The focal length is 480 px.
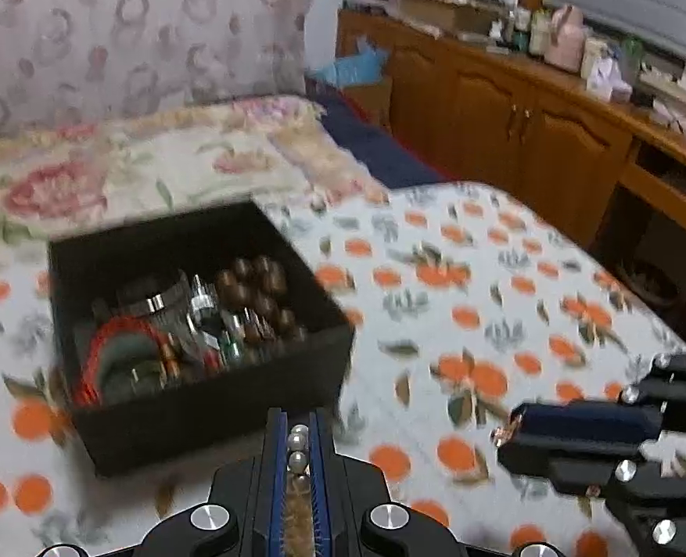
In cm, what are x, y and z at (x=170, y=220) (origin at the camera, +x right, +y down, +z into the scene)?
(-10.2, -3.5, 27.1)

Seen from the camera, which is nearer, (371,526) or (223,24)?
(371,526)

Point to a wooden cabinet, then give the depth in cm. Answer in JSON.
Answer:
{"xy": [534, 139], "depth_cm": 140.6}

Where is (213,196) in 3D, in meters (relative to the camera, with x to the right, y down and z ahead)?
(-0.264, -0.171, 0.959)

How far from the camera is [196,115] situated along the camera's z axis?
4.279 feet

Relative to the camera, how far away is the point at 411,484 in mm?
215

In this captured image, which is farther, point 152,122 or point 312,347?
point 152,122

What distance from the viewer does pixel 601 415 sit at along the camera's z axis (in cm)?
15.6

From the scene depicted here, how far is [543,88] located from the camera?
1.333 m

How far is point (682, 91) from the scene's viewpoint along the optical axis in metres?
1.240

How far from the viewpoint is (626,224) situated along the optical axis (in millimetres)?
1368

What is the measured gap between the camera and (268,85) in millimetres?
2103

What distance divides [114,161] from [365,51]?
133.2cm

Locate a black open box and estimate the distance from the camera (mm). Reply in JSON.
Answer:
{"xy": [213, 401], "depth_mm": 192}

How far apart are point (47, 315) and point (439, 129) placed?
1703mm

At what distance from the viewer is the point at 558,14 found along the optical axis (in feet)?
4.583

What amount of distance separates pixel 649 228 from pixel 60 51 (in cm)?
233.1

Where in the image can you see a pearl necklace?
(297, 450)

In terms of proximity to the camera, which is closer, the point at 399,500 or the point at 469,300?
the point at 399,500
